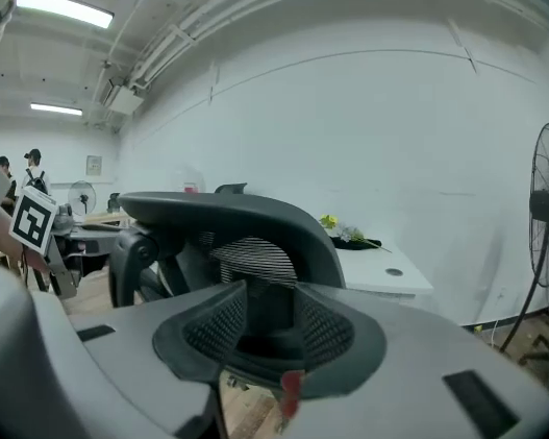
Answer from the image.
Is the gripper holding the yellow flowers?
No, the yellow flowers are lying on a white table away from the gripper.
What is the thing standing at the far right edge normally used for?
Blowing air to cool people
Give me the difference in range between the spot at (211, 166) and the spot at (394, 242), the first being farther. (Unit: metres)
About 0.64 metres
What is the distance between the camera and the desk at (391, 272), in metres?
About 0.60 metres
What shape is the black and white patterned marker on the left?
Square
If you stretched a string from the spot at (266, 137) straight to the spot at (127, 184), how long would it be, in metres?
About 4.14 metres
